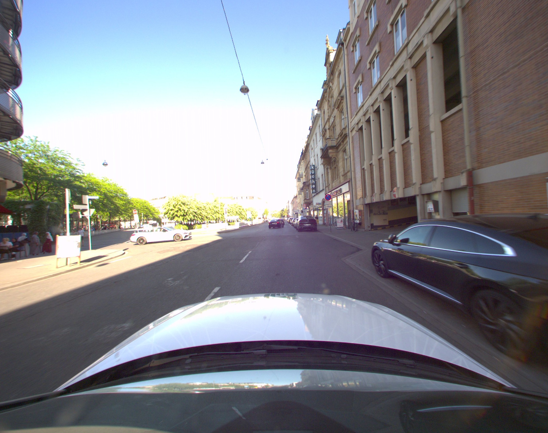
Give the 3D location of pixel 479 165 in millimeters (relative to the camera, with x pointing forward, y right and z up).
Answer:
(6542, 6443, 1554)

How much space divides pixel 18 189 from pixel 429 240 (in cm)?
1845

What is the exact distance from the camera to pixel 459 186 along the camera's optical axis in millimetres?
7294

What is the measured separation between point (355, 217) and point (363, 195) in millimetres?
1977

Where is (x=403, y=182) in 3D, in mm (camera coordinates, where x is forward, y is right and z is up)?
(10787, 6614, 1674)

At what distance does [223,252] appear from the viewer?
9590 millimetres

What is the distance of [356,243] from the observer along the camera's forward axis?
10683mm

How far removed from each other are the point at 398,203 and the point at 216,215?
49.3m

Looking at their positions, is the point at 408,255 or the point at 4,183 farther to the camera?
the point at 4,183

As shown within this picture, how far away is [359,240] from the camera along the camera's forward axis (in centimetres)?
1166

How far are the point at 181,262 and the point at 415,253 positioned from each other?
7.57 meters

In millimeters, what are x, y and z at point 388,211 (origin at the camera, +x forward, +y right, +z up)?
(16417, 8895, 326)

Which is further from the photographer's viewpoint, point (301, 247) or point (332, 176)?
point (332, 176)

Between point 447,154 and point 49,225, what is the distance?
122 ft

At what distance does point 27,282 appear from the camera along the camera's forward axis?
6402mm

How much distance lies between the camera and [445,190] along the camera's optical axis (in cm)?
812

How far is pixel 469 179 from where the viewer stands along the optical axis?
669cm

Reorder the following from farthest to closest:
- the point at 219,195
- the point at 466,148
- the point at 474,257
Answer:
the point at 219,195
the point at 466,148
the point at 474,257

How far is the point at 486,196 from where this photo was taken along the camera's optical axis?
20.9ft

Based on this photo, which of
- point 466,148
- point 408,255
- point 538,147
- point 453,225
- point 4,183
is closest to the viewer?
point 453,225

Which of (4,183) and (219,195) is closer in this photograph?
(4,183)

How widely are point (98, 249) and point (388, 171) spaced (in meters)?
22.2

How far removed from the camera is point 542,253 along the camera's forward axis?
1.97 m
